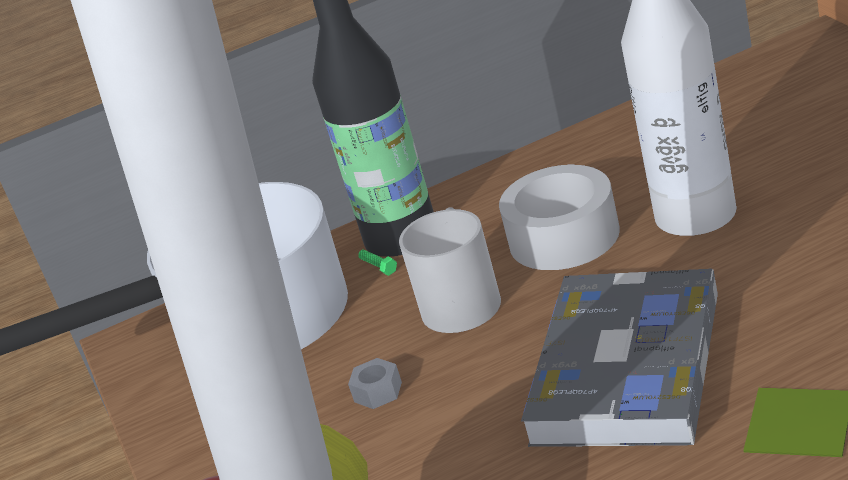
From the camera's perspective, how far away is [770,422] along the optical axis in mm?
1118

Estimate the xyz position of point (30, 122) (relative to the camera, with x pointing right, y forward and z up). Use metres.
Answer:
(-1.125, 4.229, 0.336)

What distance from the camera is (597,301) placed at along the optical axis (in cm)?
125.7

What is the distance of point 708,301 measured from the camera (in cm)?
122.2

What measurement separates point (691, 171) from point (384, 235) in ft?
1.00

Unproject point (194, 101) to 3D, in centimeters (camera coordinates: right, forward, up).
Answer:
(-12.0, 77.4, 7.3)

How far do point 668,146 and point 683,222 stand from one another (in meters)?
0.08

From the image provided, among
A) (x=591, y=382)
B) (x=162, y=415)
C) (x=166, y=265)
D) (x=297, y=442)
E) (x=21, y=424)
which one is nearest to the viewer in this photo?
(x=166, y=265)

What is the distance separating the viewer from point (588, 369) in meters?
1.18

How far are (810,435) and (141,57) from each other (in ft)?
1.96

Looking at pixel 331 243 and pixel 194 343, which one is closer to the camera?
pixel 194 343

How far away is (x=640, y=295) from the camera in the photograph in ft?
4.10

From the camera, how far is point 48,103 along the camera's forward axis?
4.31 meters

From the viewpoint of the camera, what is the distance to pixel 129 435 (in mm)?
1307

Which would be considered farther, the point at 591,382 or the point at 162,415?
the point at 162,415

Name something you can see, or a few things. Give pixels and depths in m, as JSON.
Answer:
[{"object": "nut", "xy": [375, 383], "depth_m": 1.248}]

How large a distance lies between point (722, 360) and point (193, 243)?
1.762 ft

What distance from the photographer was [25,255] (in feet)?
11.71
